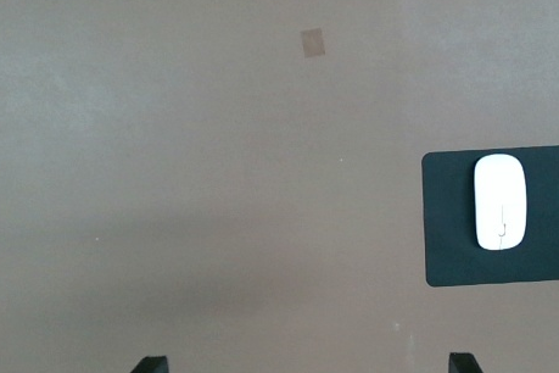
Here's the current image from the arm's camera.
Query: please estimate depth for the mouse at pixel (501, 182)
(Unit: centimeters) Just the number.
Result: 54.4
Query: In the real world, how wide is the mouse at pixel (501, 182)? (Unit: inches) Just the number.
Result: 2.3
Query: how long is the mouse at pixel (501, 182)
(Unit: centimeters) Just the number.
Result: 11.2
